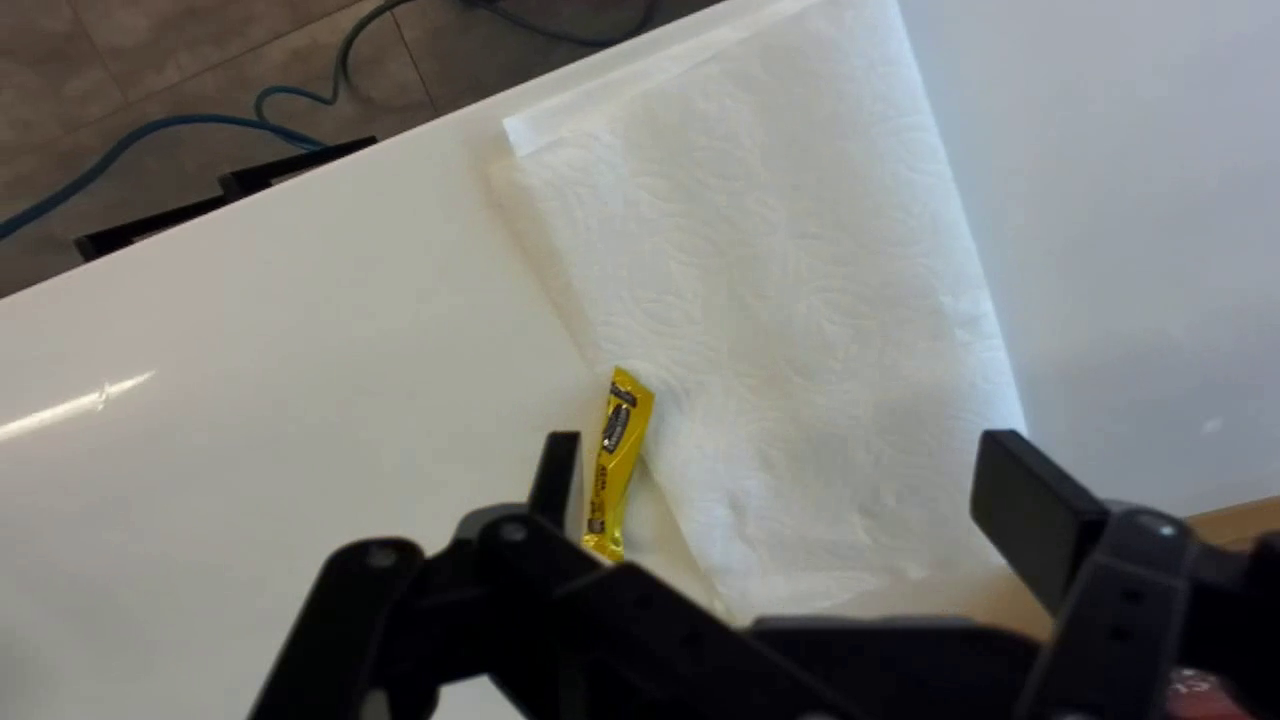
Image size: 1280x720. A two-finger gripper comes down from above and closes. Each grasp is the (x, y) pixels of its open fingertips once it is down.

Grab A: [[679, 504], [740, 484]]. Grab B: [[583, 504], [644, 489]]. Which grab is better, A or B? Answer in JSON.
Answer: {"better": "B", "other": "misses"}

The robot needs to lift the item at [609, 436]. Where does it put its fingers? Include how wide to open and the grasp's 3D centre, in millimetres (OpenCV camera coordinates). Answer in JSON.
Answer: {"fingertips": [[577, 449], [655, 465]], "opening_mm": 40, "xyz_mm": [-14, 47, 368]}

